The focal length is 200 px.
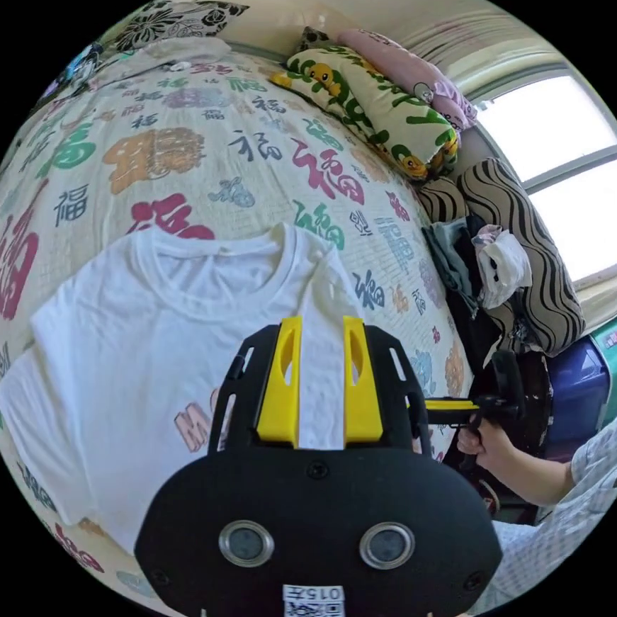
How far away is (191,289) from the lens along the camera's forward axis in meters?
0.20

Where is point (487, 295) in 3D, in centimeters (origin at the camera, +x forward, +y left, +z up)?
(53.5, -63.9, 5.4)

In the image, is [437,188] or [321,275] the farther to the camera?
[437,188]

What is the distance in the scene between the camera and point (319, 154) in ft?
1.34

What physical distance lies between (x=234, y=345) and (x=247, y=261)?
10.4 cm

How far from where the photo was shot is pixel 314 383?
244mm

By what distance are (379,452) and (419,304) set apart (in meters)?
0.47

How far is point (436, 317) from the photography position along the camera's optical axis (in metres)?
0.49

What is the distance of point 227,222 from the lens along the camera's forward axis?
0.24 m

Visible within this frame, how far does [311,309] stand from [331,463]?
229 mm

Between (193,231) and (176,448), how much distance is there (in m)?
0.24

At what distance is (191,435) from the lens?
0.16m

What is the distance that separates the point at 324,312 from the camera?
280 millimetres

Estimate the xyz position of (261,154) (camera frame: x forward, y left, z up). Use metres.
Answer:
(0.306, 0.093, 0.289)

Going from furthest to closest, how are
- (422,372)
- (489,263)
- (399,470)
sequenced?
1. (489,263)
2. (422,372)
3. (399,470)

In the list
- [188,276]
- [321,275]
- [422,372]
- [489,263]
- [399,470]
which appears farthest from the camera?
[489,263]

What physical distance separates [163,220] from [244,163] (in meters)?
0.18

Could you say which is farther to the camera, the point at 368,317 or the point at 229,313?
the point at 368,317

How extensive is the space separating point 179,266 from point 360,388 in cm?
21.8

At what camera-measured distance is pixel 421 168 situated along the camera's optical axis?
2.164ft

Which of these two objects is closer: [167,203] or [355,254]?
[167,203]

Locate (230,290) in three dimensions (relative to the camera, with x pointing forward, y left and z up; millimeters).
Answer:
(220, 90, 21)

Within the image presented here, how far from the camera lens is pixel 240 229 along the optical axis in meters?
0.25
